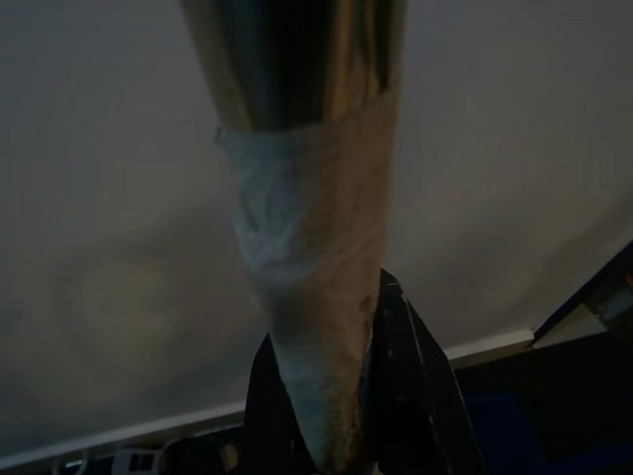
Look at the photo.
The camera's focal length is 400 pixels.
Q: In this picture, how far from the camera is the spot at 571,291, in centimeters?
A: about 63.3 cm
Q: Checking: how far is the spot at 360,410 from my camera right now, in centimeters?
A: about 6.5 cm
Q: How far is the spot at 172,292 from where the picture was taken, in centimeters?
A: about 35.9 cm
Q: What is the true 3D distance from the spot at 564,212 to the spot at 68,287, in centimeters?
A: about 48.1 cm
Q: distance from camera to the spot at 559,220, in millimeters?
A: about 430 mm
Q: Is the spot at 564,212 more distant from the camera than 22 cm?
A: yes
